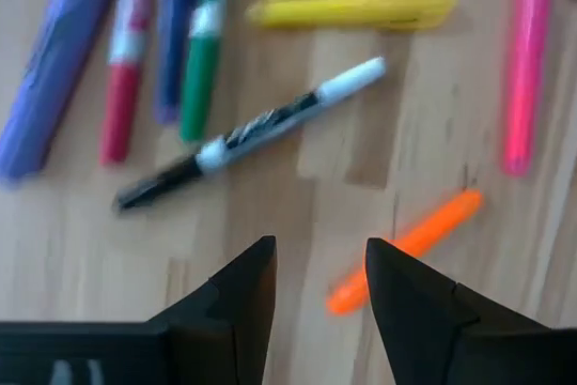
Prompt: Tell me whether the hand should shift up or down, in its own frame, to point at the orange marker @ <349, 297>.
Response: down

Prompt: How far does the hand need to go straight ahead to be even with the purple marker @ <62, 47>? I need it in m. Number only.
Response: 0.060

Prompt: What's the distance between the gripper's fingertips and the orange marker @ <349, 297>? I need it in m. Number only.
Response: 0.066

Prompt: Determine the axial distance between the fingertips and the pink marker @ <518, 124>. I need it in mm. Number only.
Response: 61

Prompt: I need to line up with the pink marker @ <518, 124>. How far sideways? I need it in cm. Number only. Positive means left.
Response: -9.1

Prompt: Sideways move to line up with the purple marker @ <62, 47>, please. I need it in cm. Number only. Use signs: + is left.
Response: +10.9

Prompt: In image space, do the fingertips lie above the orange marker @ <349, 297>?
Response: yes

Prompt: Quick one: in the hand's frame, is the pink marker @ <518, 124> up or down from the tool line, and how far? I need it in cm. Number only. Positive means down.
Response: -3.3

